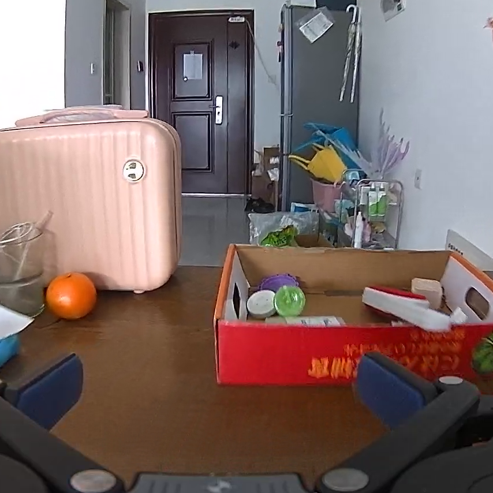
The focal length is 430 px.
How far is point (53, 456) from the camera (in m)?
0.064
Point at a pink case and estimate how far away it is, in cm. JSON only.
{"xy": [106, 173], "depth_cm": 53.4}
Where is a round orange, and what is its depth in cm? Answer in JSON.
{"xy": [71, 293], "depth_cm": 51.0}
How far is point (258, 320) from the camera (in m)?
0.533
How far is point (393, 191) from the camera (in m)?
2.050
